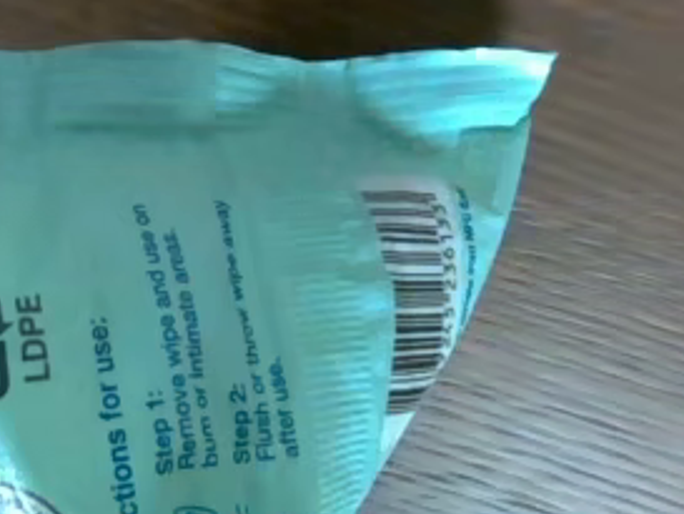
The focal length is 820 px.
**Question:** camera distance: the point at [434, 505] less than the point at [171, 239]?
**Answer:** No

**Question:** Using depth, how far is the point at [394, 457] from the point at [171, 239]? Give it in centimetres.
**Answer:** 6.7

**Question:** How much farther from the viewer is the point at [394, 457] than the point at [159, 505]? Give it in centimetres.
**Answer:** 6.2

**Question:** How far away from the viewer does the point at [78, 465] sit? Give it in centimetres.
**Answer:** 6.5

